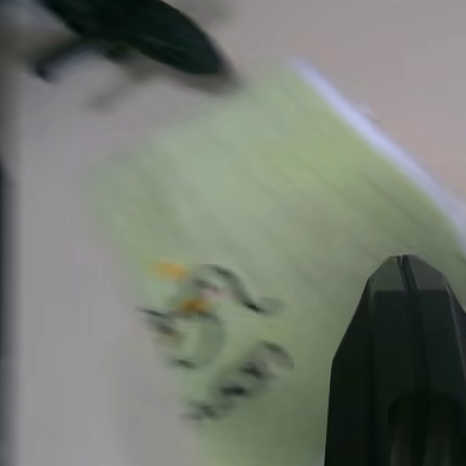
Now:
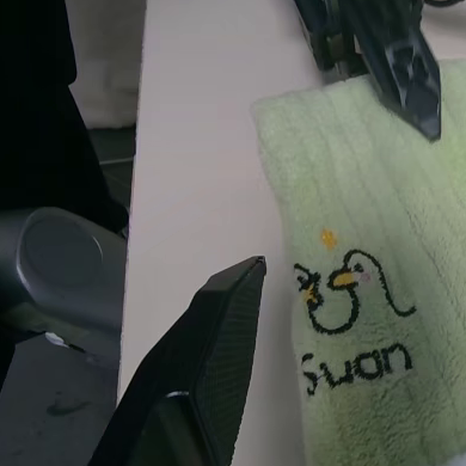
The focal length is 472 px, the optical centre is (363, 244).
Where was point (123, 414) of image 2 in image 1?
on the gripper
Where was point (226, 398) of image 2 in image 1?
on the gripper
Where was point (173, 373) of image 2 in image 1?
on the gripper
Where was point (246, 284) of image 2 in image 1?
on the gripper
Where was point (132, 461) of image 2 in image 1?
on the gripper
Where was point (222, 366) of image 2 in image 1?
on the gripper
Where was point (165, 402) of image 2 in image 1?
on the gripper
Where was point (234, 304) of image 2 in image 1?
on the gripper
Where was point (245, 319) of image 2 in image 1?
on the gripper
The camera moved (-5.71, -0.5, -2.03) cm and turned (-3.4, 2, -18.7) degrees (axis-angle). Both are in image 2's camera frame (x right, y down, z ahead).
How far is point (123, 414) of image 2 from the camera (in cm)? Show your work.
Same point in image 1: it moves with the camera, so can't triangulate
Depth ≈ 7.4 cm
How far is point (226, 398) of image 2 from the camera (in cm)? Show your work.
Same point in image 1: it moves with the camera, so can't triangulate
Depth ≈ 9.3 cm
